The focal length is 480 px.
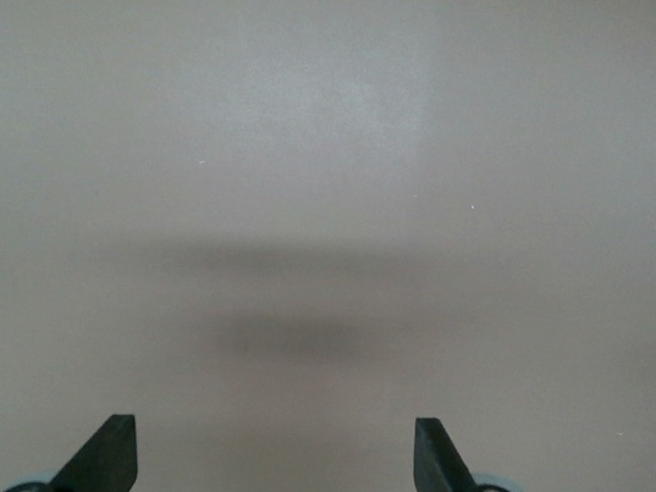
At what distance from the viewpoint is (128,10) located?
1.436ft

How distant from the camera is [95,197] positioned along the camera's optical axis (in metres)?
0.468

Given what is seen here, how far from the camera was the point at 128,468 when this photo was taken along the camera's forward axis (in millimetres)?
142

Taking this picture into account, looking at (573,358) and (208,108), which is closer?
(208,108)

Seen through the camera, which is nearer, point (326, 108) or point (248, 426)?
point (326, 108)

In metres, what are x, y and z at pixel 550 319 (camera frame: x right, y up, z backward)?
(0.236, -0.078, -0.512)

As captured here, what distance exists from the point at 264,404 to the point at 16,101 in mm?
400

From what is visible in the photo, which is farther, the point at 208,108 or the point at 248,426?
the point at 248,426

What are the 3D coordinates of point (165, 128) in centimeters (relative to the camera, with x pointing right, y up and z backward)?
(-16.0, 11.5, -45.9)

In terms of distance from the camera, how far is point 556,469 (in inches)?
21.44

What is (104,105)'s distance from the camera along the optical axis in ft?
1.484

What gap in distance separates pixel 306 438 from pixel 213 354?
141mm

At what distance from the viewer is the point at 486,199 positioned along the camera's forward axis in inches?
19.13

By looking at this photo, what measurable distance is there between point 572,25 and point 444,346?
0.340 meters

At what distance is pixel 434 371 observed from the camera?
1.697ft

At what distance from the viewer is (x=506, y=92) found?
1.534 feet

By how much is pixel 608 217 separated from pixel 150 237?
18.51 inches

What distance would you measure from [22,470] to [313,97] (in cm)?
52.5

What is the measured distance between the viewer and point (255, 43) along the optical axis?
17.67 inches

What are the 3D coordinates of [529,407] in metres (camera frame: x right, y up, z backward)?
(0.222, -0.178, -0.529)

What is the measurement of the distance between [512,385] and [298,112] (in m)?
0.370
